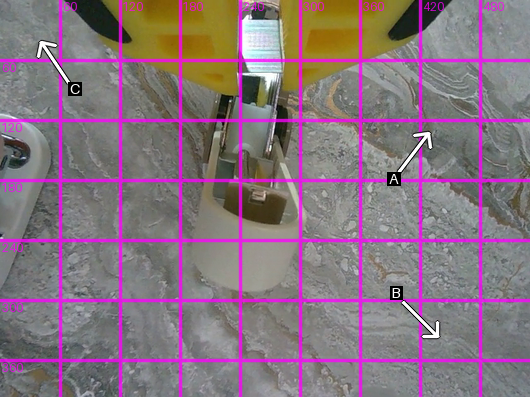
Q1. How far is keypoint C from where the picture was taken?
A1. about 116 millimeters

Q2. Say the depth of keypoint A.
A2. about 146 millimeters

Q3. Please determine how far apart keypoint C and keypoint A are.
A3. about 160 millimeters

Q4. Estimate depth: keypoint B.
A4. about 149 millimeters

